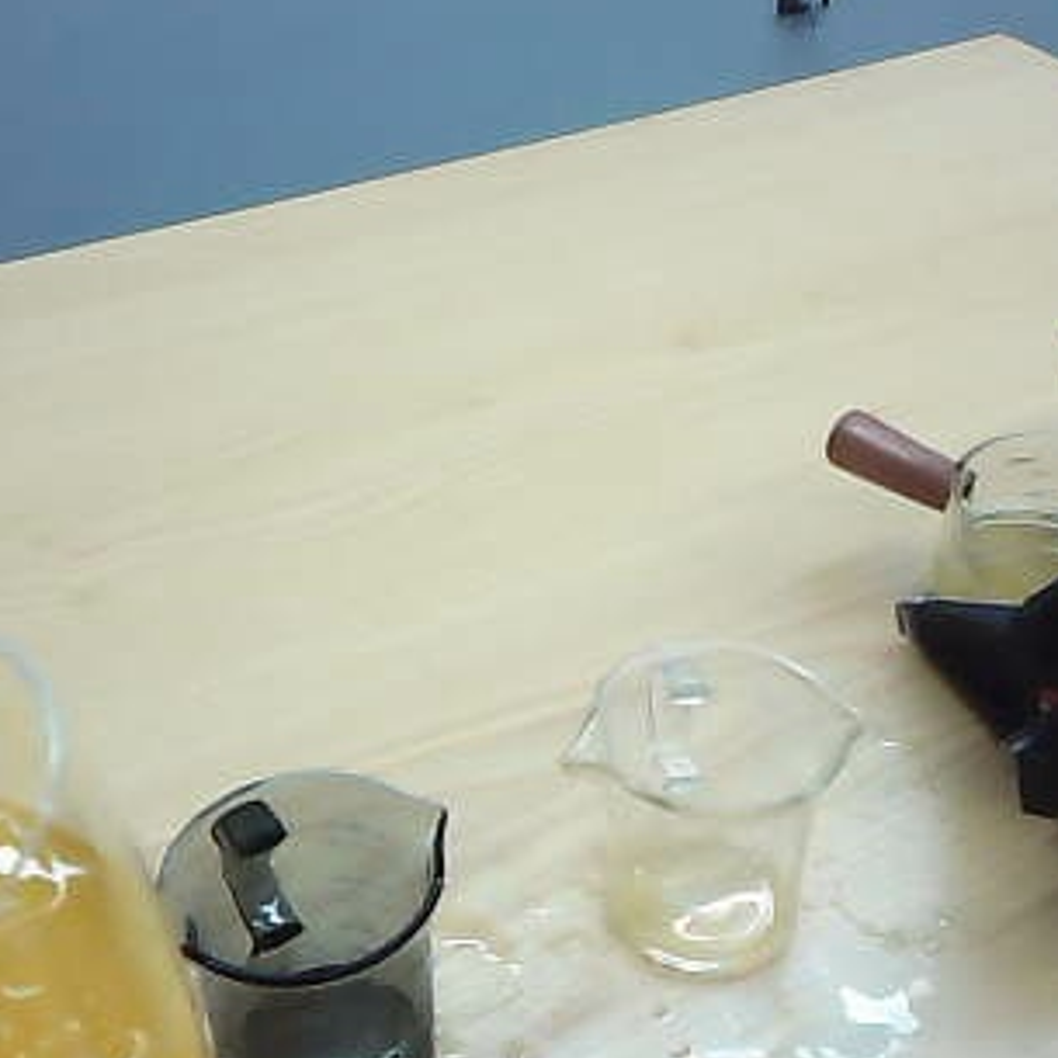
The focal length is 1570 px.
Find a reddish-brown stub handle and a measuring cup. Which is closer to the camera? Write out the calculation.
Reddish-brown stub handle: pixel (872, 445), depth ≈ 49.0 cm
Measuring cup: pixel (709, 747), depth ≈ 40.0 cm
Comparison: 40.0 < 49.0
Closer: measuring cup
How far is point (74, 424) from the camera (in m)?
0.564
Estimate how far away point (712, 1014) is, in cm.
37.6
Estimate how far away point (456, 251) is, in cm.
67.0
